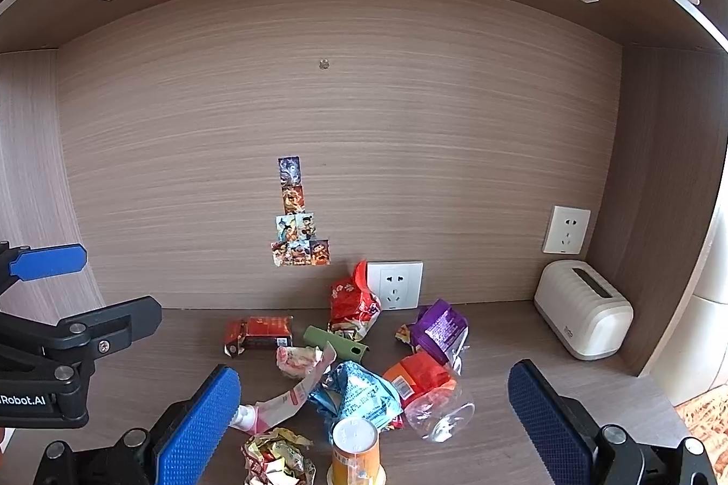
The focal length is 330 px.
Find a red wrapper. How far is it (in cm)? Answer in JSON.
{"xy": [354, 309], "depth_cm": 45.0}
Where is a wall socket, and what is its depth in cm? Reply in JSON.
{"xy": [567, 227], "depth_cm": 49.4}
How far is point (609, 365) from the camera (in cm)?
41.4
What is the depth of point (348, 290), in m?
0.471
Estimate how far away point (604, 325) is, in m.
0.390
